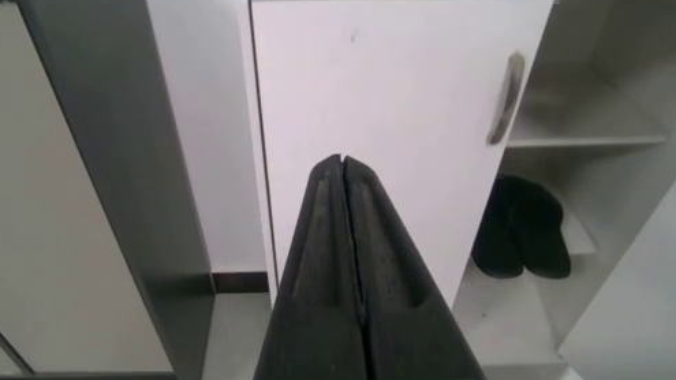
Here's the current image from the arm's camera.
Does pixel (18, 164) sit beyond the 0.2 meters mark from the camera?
Yes
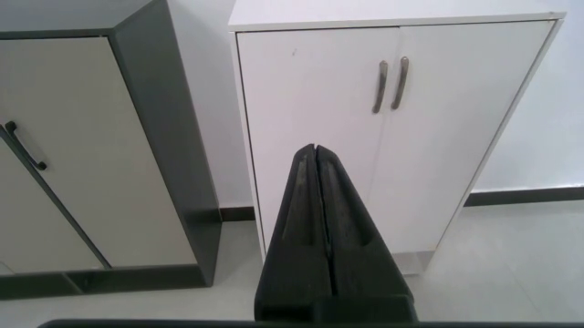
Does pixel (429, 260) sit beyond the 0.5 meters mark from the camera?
Yes
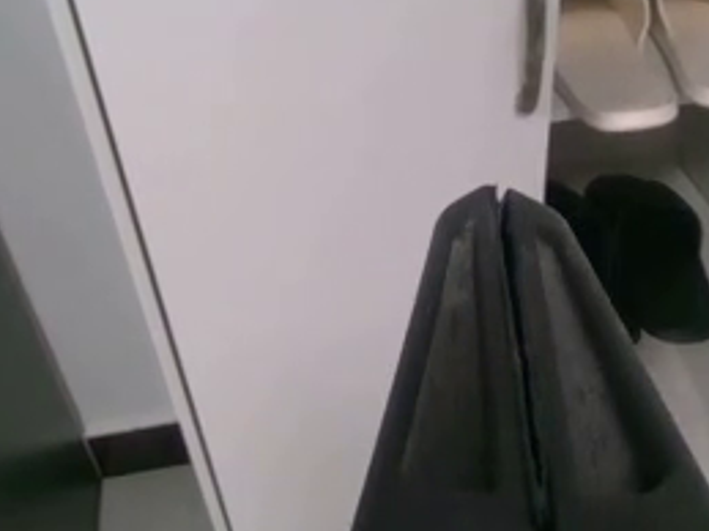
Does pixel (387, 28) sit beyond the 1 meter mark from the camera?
No
